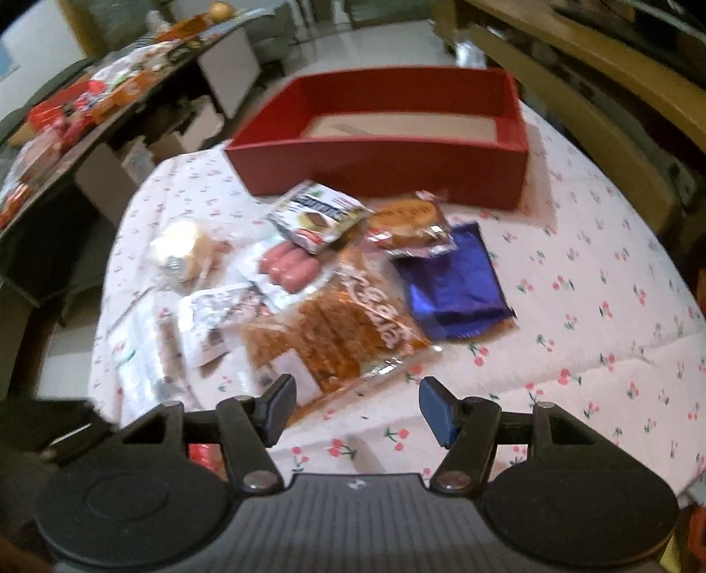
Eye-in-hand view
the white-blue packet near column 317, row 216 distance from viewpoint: 26.6 cm
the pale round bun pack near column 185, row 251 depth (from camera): 27.4 cm
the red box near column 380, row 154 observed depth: 25.3 cm
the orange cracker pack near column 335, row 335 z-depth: 21.8 cm
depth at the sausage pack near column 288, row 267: 26.1 cm
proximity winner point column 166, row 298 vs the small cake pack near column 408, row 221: The small cake pack near column 408, row 221
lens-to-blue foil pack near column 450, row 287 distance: 22.1 cm
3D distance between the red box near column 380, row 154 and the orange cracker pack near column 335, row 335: 15.3 cm
